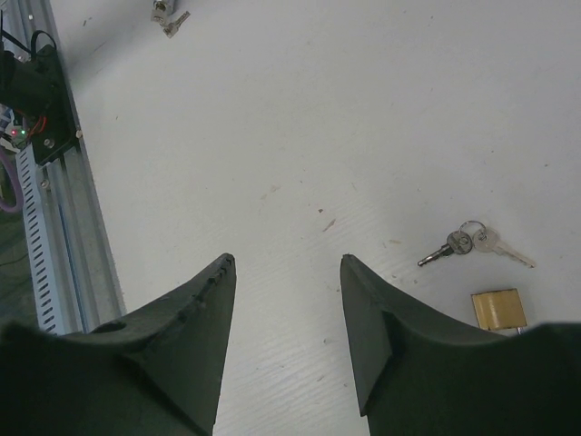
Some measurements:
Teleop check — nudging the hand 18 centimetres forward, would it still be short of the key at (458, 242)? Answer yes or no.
No.
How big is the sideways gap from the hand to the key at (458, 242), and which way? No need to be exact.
13 centimetres to the right.
